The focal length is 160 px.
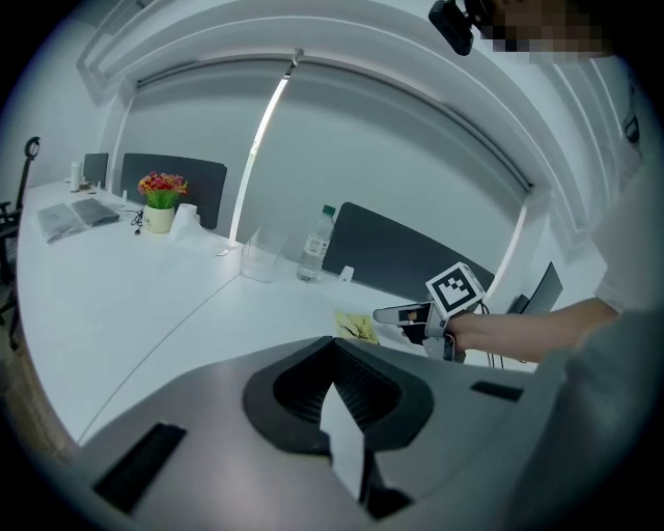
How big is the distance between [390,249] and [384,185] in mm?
397

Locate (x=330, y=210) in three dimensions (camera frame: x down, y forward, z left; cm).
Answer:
(-13.3, 39.4, 0.3)

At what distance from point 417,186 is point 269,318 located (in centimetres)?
85.4

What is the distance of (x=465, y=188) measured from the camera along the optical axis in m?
0.680

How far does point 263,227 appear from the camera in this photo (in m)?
0.426

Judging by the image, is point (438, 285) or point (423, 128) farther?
point (423, 128)

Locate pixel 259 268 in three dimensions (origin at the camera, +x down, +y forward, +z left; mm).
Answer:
(15, 348, 167)

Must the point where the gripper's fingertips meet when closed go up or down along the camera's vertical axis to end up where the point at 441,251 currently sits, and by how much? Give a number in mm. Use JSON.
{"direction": "up", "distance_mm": 90}

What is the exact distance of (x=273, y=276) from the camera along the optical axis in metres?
0.389

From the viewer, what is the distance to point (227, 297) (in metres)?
0.271

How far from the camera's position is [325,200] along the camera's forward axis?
2.415ft

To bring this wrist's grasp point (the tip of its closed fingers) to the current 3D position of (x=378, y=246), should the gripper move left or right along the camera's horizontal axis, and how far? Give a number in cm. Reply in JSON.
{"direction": "right", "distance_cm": 14.4}

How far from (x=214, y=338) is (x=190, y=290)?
12.5 centimetres

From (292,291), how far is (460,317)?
347mm

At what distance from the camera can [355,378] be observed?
0.073 meters

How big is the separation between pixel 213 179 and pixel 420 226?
938 mm

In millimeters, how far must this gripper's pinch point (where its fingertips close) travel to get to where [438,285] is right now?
190

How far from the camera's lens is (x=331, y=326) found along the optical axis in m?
0.310

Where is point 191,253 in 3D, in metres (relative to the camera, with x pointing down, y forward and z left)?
(-0.021, 0.339, 0.376)

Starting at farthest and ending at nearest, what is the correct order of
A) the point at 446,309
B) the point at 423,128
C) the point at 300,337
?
the point at 423,128
the point at 300,337
the point at 446,309

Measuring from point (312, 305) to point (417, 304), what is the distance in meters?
0.222

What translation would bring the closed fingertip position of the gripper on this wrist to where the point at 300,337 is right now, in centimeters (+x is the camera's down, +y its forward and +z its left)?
(7.9, 14.4, 6.2)

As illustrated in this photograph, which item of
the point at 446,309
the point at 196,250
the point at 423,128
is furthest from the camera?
the point at 423,128

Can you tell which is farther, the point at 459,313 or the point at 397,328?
the point at 397,328

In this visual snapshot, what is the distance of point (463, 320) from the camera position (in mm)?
193

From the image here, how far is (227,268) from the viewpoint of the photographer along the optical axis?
355 millimetres

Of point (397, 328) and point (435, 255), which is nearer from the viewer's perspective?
point (397, 328)
